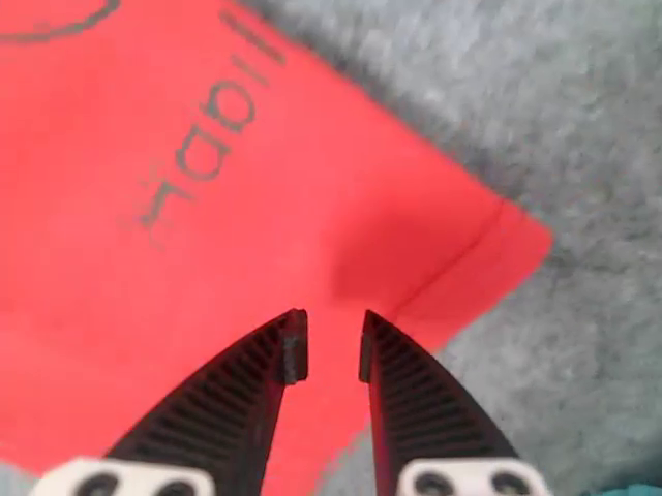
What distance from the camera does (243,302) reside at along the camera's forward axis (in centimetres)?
14.6

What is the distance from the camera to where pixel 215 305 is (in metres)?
0.147

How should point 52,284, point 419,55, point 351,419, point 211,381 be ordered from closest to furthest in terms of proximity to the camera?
point 211,381 → point 419,55 → point 52,284 → point 351,419

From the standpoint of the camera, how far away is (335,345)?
15.3cm

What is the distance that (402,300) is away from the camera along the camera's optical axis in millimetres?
146

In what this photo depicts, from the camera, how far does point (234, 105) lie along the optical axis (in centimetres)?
12.4

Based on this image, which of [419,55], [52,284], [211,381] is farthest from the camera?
[52,284]

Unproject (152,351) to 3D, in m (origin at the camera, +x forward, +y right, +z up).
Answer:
(0.152, -0.061, -0.034)

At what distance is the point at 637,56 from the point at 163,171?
12.9 cm

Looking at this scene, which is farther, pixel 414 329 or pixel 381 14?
pixel 414 329

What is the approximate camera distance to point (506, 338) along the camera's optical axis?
152mm

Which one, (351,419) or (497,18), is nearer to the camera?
(497,18)

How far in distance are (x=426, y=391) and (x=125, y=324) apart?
0.101 meters

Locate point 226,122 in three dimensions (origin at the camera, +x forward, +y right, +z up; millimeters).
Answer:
(125, -31, 34)

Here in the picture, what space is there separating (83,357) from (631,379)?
0.183m

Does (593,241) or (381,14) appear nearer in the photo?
(381,14)

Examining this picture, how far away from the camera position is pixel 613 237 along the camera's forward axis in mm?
139

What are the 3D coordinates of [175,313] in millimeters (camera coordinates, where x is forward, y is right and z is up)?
(148, -52, -21)

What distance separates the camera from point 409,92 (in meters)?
0.123

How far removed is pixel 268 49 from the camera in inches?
4.66

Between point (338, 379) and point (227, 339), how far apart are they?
0.130ft

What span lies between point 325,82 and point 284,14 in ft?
0.060

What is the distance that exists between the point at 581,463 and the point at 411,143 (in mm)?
137
